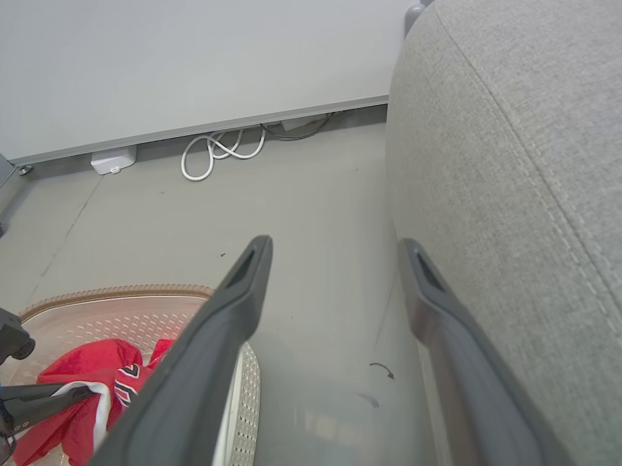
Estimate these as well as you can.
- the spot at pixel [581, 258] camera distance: 10.9 cm.
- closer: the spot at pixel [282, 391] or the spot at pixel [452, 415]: The spot at pixel [452, 415].
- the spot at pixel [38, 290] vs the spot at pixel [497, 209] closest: The spot at pixel [497, 209].
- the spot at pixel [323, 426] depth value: 38.1 cm.
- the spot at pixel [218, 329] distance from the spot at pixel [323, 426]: 37.6 cm.
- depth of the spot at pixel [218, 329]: 7.3 cm.
